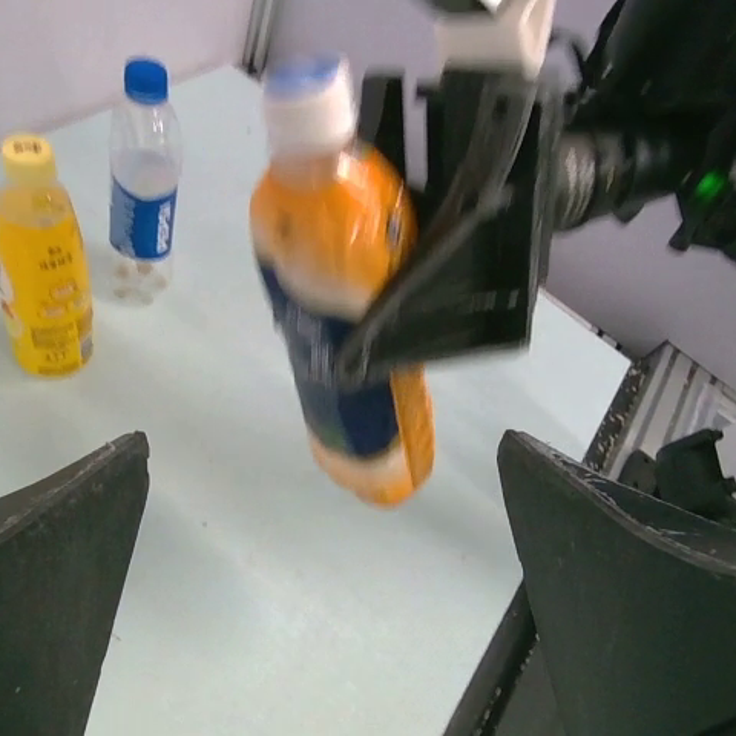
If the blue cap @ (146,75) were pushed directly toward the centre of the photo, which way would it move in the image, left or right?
right
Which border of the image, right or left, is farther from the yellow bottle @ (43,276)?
right
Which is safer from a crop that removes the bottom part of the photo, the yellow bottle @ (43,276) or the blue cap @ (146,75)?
the blue cap
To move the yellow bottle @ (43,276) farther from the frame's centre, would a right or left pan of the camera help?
right
